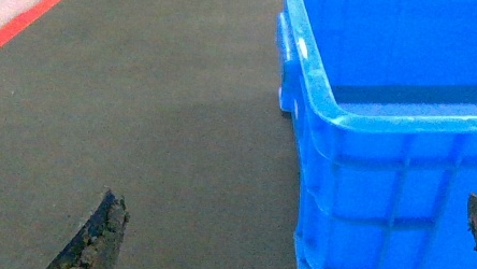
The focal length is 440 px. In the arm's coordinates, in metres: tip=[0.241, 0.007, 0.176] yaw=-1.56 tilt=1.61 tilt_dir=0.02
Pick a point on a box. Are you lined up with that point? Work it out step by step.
Box: pixel (430, 164)
Spot straight below the gripper: below the image
Offset right in the image ≈ 0.085 m
Offset up in the image ≈ 0.129 m
Image right, in the arm's axes = (cos(yaw), sin(yaw)) = (cos(-1.56), sin(-1.56)) = (0.011, -1.000)
Image up, in the arm's axes = (-sin(yaw), cos(yaw)) = (1.000, 0.011)
Move = offset right · image right + offset up · image up = 0.085 · (0.011, -1.000) + 0.129 · (1.000, 0.011) = (0.130, -0.084) m
New position = tip + move = (0.241, 0.007) + (0.130, -0.084) = (0.371, -0.077) m
Distance to move = √(0.130² + (-0.084)²) = 0.155 m
Lined up (within 0.02 m)? 0.155 ≥ 0.02, so no
